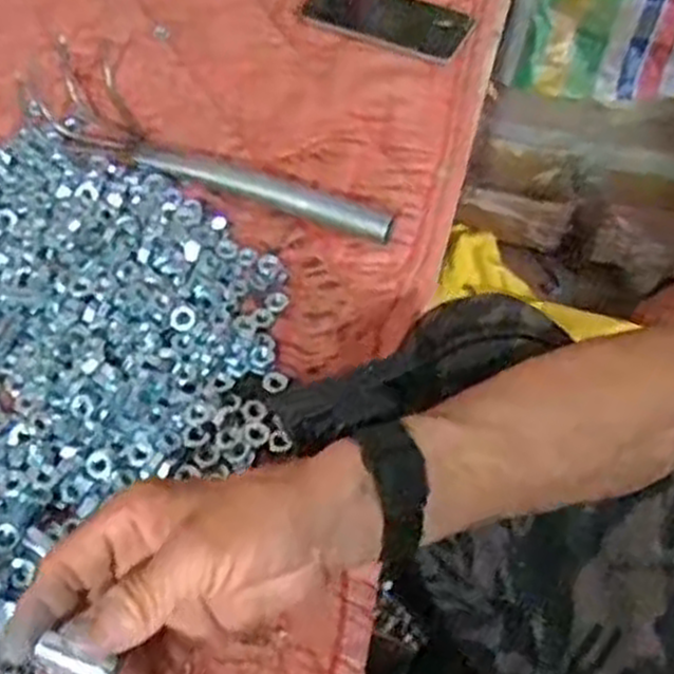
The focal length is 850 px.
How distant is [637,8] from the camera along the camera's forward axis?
101.4cm

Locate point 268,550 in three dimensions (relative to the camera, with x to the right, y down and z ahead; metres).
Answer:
(-0.030, 0.093, 0.365)

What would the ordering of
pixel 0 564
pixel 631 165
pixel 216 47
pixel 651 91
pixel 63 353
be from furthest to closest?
pixel 631 165 > pixel 651 91 > pixel 216 47 > pixel 63 353 > pixel 0 564

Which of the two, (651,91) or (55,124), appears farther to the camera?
(651,91)

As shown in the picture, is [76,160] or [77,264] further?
[76,160]

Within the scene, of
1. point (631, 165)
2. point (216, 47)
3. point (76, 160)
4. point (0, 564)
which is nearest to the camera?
point (0, 564)

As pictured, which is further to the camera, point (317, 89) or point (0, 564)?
point (317, 89)

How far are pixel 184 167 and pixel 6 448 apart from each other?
0.873 ft

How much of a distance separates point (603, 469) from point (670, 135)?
2.990 feet

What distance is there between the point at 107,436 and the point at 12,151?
10.47 inches

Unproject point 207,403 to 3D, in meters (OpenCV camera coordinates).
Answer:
(-0.084, 0.043, 0.540)

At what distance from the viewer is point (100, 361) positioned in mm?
537

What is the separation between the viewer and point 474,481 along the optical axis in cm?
40.9

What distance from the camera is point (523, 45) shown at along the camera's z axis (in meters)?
1.062

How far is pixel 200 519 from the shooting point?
361 millimetres

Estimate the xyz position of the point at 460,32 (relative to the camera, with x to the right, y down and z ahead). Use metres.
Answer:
(0.109, -0.271, 0.763)

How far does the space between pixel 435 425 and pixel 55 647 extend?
19.5cm

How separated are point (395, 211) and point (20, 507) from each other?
0.350 m

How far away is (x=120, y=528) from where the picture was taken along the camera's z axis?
1.219ft

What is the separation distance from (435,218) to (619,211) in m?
0.617

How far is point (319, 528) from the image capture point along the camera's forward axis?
0.374 m

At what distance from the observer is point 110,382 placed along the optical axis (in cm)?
52.9

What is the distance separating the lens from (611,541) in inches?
19.12
